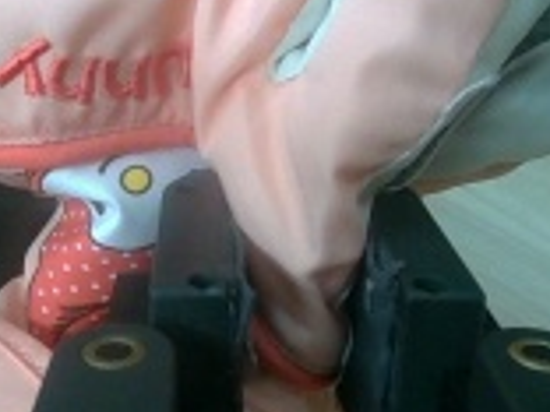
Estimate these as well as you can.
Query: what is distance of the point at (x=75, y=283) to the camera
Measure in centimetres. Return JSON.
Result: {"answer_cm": 9.4}
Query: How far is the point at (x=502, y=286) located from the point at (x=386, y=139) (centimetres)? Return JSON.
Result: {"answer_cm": 18.5}
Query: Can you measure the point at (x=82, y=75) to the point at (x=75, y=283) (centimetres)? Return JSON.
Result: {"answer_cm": 2.6}
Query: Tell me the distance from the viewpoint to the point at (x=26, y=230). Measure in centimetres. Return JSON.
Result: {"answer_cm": 9.6}
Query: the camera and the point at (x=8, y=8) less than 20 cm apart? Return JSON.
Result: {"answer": true}
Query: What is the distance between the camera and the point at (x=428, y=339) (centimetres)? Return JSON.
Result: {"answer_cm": 7.5}
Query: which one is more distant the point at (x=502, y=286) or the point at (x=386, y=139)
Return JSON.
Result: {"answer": "point at (x=502, y=286)"}
